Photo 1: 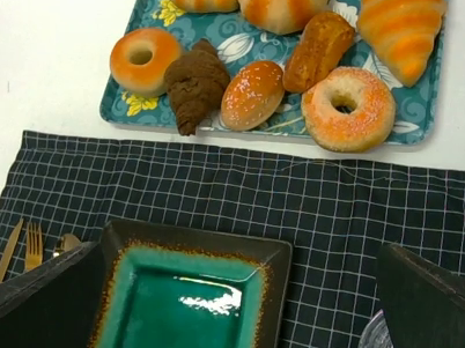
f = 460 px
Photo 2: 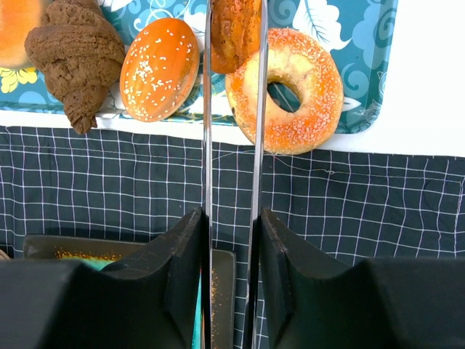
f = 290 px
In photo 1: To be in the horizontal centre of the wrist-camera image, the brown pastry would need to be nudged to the left.
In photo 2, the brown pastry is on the left.
